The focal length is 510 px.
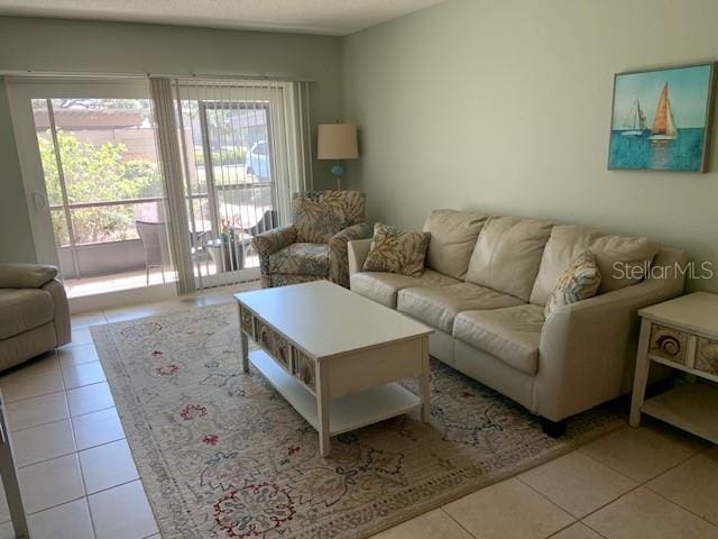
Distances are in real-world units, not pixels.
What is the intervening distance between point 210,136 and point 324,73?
1.42 m

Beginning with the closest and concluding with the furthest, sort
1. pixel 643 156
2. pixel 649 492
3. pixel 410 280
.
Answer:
1. pixel 649 492
2. pixel 643 156
3. pixel 410 280

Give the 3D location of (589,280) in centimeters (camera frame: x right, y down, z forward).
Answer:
(108, 5, 240)

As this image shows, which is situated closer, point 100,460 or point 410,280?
point 100,460

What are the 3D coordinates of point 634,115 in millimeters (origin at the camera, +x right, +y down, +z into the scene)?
(1511, -847, 2809)

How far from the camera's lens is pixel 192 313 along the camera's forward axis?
4328mm

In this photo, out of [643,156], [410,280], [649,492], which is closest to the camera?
[649,492]

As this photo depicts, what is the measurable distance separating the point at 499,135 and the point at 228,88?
8.57 ft

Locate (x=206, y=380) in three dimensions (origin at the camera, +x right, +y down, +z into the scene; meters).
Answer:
(-0.93, 0.67, 3.12)

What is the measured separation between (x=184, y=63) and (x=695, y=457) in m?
4.69

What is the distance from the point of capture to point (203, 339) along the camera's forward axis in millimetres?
3752

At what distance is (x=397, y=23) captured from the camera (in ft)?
14.9

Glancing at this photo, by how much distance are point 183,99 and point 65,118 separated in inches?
38.5

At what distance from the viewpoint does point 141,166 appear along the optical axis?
15.3 feet

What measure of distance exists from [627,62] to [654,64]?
0.16 metres

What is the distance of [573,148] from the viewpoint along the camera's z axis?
10.5 feet

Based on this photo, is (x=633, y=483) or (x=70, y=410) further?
(x=70, y=410)

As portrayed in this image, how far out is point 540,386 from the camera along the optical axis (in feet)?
7.80

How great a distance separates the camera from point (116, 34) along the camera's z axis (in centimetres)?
429

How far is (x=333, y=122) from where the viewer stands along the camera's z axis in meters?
5.50

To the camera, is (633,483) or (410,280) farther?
(410,280)

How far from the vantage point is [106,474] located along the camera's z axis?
225 centimetres

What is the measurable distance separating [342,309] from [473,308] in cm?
76
